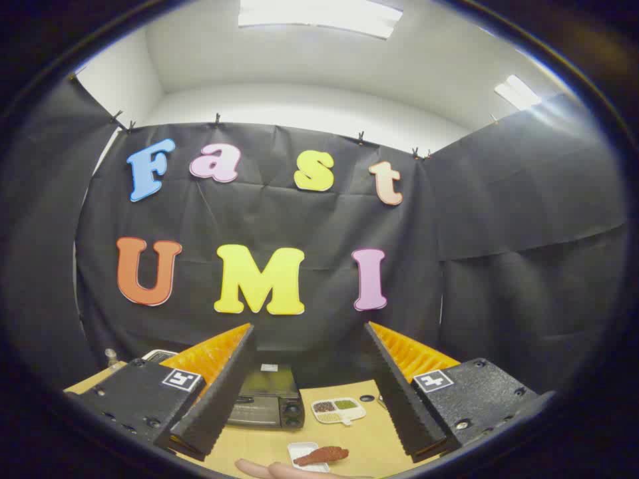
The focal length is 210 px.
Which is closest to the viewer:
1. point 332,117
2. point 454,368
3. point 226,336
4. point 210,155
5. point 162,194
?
point 454,368

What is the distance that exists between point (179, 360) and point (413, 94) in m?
2.58

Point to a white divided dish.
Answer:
(338, 410)

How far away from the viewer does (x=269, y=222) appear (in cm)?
85.1

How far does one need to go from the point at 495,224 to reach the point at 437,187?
435 mm

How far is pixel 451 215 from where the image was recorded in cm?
95.1

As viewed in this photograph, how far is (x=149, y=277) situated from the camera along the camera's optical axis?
0.63 m

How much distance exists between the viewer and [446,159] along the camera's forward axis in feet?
3.23

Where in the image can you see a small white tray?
(299, 450)

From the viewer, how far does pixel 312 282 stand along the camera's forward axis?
826mm

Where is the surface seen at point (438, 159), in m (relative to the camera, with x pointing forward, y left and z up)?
(1.038, -0.709, 0.545)

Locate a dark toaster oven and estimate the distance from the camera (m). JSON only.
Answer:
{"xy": [267, 397], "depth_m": 0.343}

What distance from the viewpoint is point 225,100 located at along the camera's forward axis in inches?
51.71

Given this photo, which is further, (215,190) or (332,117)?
(332,117)

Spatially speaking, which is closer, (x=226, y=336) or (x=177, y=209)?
(x=226, y=336)

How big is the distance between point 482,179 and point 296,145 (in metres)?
0.96

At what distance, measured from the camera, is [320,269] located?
85.1cm

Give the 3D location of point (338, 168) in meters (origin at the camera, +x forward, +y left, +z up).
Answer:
(1.005, -0.095, 0.401)

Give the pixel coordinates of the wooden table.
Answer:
[374, 439]

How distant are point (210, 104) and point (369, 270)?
1.89 m

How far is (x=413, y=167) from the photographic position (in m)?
1.11
